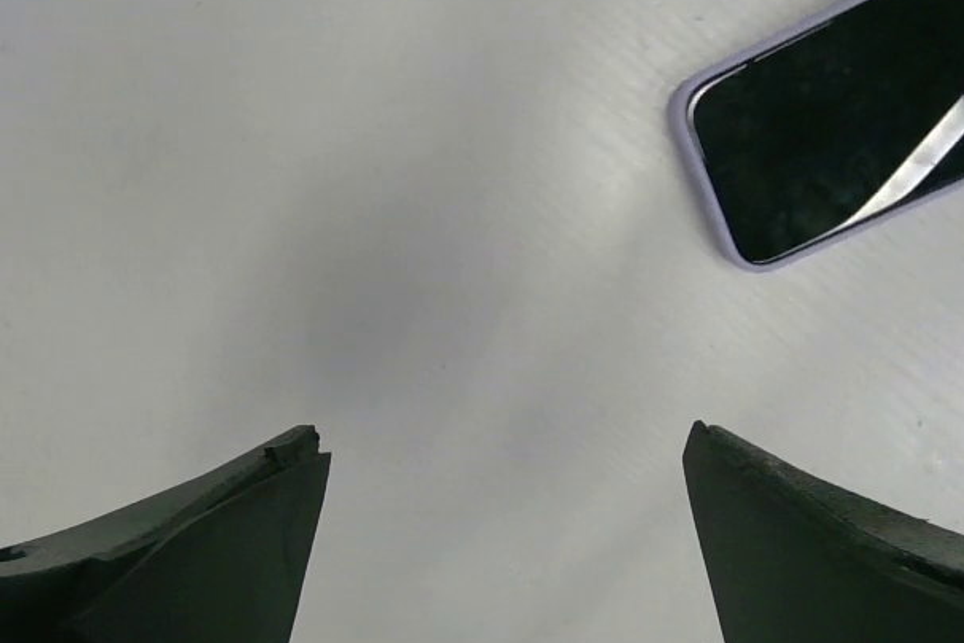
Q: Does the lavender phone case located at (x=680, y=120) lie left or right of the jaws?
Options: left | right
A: right
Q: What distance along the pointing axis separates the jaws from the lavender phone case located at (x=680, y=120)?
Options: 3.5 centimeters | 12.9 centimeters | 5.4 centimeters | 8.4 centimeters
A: 12.9 centimeters
